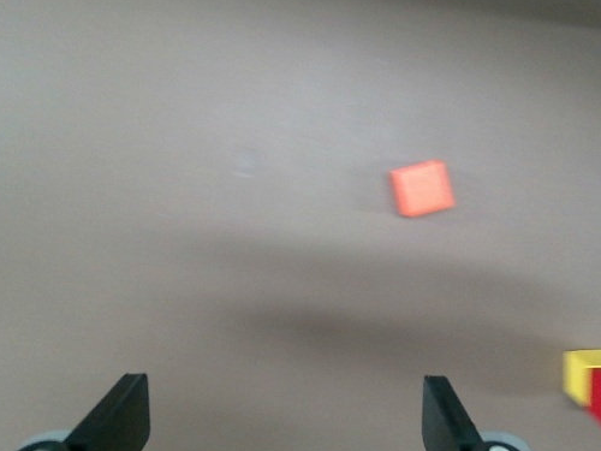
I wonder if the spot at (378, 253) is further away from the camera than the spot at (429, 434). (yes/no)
Yes.
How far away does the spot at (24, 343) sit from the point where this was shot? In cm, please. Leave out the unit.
57
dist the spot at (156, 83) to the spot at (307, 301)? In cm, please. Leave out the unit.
30
